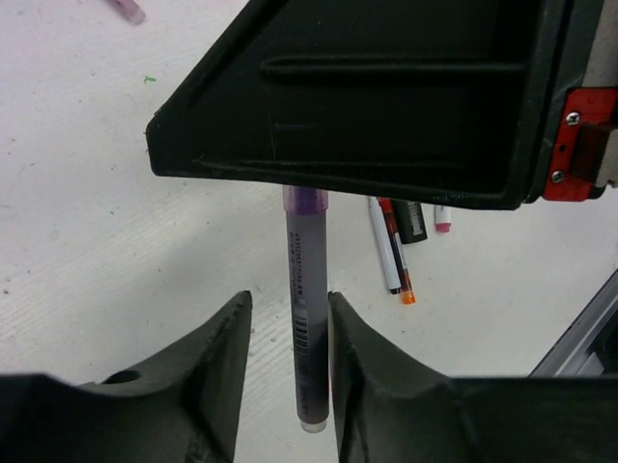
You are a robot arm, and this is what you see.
Prompt: I'd like to know how much farther the spot at (x=154, y=307) is than the spot at (x=347, y=403) from where the camera is. Report lengths in millimetres.
Response: 153 millimetres

Prompt: I'd like to know how much farther the spot at (x=115, y=157) is than the spot at (x=397, y=359) from where the camera is. Report lengths in millimetres.
Response: 158 millimetres

Prompt: I'd like to know how much farther the spot at (x=459, y=325) is than the spot at (x=12, y=177) from where the camera is. Report lengths in millimetres.
Response: 107 millimetres

Prompt: Less than 110 millimetres between the lens and the spot at (x=140, y=108)?
Response: No

Prompt: How far is it from the spot at (x=140, y=108) over to the spot at (x=154, y=307) in millimetres?
Response: 134 millimetres

Prompt: distance the spot at (x=347, y=403) and the spot at (x=115, y=157)
Report lengths in millimetres.
Response: 227 millimetres

